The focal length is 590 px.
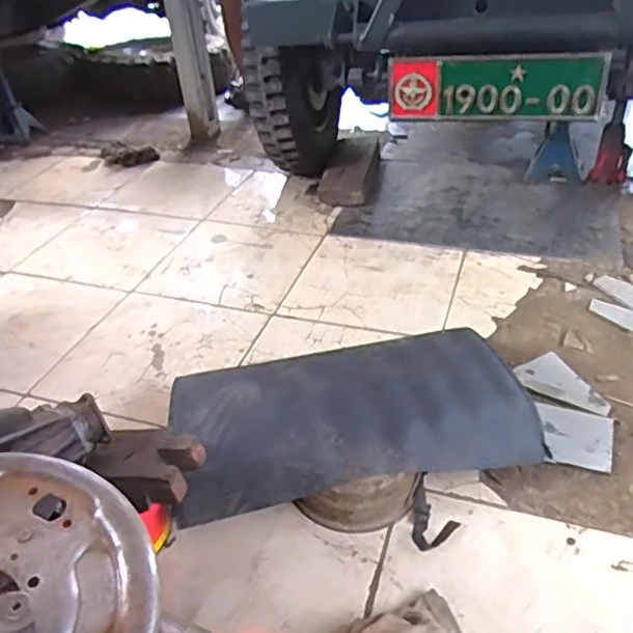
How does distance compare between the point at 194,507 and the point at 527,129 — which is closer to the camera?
the point at 194,507

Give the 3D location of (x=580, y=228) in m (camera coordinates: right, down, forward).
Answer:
(0.700, -0.232, 1.568)

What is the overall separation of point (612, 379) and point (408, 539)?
55.0 centimetres

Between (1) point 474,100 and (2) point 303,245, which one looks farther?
(2) point 303,245

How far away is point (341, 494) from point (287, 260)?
0.783 metres

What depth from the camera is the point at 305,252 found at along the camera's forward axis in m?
1.577

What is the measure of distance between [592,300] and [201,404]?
906mm

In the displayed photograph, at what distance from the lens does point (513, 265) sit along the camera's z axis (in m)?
1.469

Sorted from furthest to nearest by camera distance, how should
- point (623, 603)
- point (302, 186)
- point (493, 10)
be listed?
point (302, 186) → point (493, 10) → point (623, 603)

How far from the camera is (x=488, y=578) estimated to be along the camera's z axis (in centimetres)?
85.9

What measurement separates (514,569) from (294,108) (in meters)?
1.280

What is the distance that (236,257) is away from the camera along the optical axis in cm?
158.7

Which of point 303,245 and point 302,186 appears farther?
point 302,186

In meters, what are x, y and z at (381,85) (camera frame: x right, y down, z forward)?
(0.159, -0.568, 1.455)

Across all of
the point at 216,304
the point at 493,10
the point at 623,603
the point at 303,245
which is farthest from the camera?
the point at 303,245

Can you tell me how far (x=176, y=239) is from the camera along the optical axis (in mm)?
1640

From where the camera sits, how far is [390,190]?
178.4cm

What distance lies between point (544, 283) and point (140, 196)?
4.000ft

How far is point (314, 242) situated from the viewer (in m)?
1.617

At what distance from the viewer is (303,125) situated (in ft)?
5.723

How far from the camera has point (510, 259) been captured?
1483 millimetres

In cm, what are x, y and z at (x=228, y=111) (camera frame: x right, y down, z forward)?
(-34.7, -81.0, 233.9)

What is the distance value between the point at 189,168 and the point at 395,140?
71.9cm
